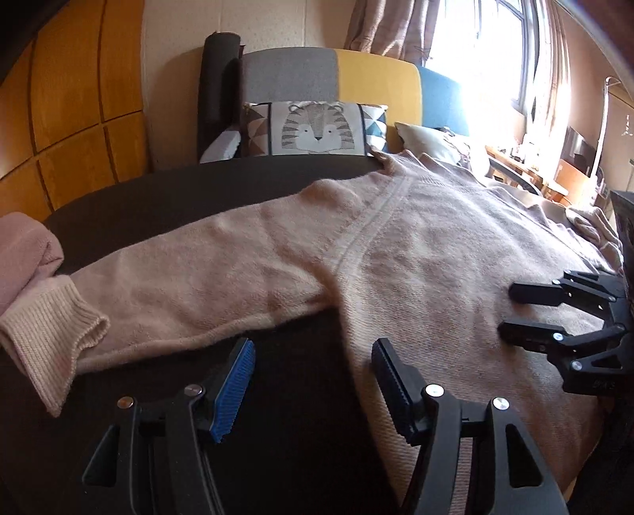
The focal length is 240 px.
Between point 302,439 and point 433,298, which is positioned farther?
point 433,298

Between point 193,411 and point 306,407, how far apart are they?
0.07 meters

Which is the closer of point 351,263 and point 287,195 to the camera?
point 351,263

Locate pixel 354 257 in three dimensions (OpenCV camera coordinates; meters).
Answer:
(0.034, -0.015, 0.194)

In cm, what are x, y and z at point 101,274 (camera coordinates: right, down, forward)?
(-20.2, -0.2, 17.0)

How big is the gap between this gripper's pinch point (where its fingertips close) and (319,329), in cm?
2.4

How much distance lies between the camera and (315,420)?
0.11 m

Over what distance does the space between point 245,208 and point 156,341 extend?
168 millimetres

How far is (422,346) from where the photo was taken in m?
0.14

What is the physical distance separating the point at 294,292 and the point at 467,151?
3.560 ft

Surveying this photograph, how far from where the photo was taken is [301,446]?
0.333ft

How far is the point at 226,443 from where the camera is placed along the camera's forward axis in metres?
0.10

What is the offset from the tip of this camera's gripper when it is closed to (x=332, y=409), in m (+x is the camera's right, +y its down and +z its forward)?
(0.011, 0.036, -0.014)

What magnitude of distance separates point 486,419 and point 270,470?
0.10 metres

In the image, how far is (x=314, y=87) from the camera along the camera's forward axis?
724 millimetres

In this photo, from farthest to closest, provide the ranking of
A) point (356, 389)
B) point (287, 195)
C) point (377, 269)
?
1. point (287, 195)
2. point (377, 269)
3. point (356, 389)

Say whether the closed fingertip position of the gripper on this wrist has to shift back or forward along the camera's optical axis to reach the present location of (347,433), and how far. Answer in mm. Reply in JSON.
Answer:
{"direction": "back", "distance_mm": 24}

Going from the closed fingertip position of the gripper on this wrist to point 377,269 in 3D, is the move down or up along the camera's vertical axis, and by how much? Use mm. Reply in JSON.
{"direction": "up", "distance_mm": 40}

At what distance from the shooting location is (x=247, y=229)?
0.22 meters

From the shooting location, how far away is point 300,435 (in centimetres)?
10.6

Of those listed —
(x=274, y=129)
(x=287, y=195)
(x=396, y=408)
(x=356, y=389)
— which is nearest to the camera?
(x=396, y=408)

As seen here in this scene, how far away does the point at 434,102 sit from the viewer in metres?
0.79

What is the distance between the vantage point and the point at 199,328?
14.3cm

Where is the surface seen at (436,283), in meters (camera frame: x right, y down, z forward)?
(0.098, 0.005, 0.176)

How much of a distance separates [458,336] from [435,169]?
386mm

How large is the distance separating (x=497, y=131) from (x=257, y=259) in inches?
72.12
